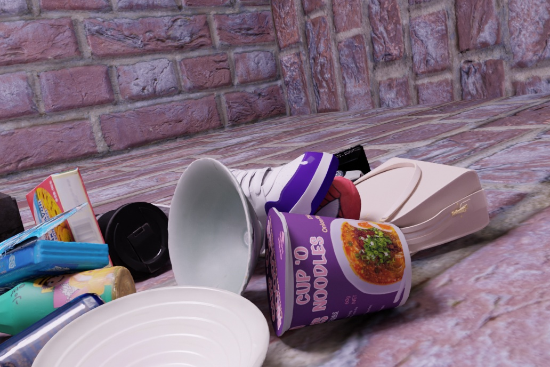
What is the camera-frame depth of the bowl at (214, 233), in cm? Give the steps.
Edge pixels: (214, 158), (214, 288)
Actual size parallel to the image plane ≈ 14.0 cm
Size in pixels = 288 - 158 = 130 px
Focal length ≈ 490 px
Depth = focal length * actual size / size in pixels = 490 * 14.0 / 130 = 52.8 cm
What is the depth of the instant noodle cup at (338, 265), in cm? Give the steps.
Edge pixels: (265, 272), (411, 272)
Actual size parallel to the image plane ≈ 14.1 cm
Size in pixels = 411 - 265 = 146 px
Depth = focal length * actual size / size in pixels = 490 * 14.1 / 146 = 47.3 cm
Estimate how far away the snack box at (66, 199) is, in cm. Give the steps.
Edge pixels: (54, 173), (78, 242)
Actual size parallel to the image plane ≈ 10.2 cm
Size in pixels = sqrt((78 - 54)^2 + (242 - 173)^2) = 73 px
Depth = focal length * actual size / size in pixels = 490 * 10.2 / 73 = 68.5 cm
